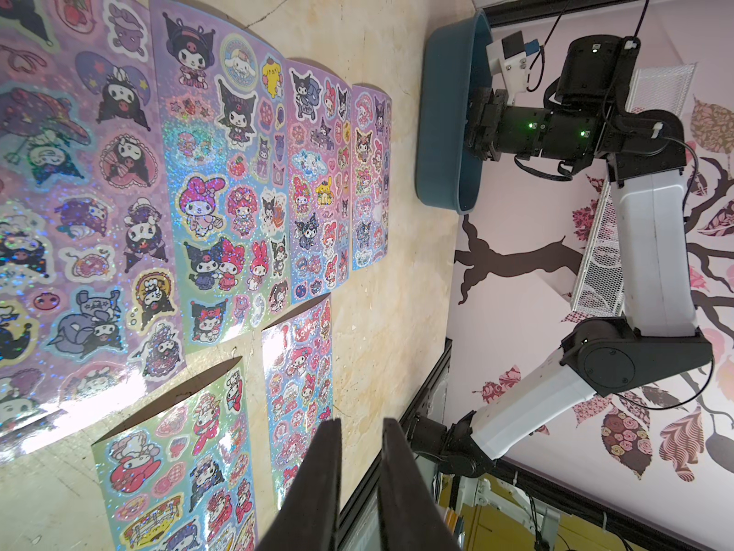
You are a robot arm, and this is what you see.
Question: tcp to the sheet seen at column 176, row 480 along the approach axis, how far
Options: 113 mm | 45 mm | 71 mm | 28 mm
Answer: 45 mm

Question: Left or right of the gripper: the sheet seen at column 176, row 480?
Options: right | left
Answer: left

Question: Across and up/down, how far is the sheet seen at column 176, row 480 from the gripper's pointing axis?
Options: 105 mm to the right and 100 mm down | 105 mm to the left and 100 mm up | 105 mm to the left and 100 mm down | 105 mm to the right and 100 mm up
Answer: 105 mm to the left and 100 mm down

